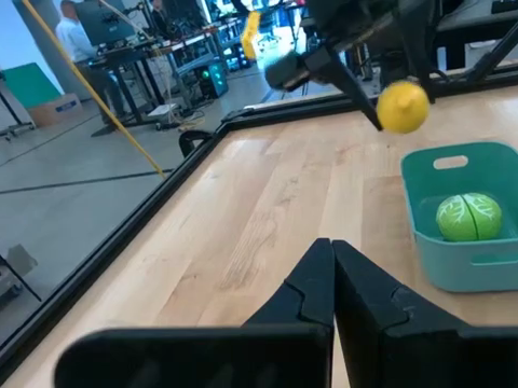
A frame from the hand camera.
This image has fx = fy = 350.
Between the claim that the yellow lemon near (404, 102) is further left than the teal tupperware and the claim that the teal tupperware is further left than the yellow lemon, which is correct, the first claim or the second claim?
the first claim

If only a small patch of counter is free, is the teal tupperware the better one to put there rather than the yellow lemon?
no

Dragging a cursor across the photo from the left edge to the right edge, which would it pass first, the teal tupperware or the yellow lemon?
the yellow lemon

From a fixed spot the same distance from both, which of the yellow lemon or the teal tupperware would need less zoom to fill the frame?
the teal tupperware

